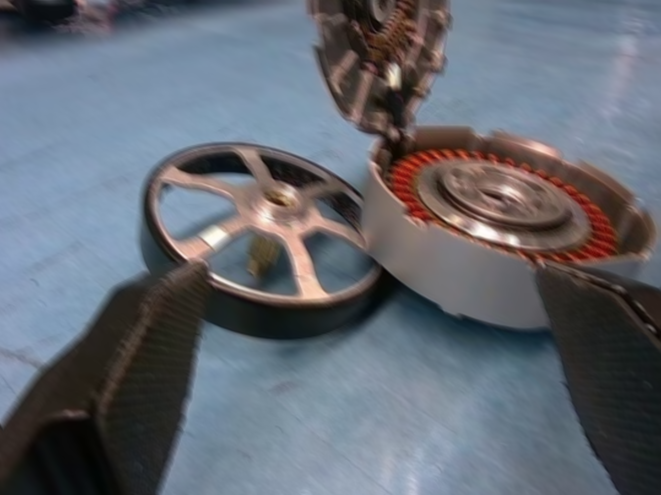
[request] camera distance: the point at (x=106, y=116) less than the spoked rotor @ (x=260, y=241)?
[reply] nope
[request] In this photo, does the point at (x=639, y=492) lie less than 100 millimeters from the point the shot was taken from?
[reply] yep
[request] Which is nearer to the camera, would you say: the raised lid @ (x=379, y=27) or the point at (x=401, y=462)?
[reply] the point at (x=401, y=462)
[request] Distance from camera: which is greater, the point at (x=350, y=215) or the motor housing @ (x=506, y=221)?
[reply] the point at (x=350, y=215)
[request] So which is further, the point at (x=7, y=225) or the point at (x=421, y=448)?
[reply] the point at (x=7, y=225)
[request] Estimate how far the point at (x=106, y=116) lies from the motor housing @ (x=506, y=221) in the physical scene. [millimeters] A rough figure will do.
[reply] ~243 millimeters
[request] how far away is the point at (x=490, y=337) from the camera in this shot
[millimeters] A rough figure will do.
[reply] ~152 millimeters
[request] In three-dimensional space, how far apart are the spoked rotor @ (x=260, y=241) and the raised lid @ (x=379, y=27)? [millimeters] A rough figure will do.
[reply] ~84 millimeters
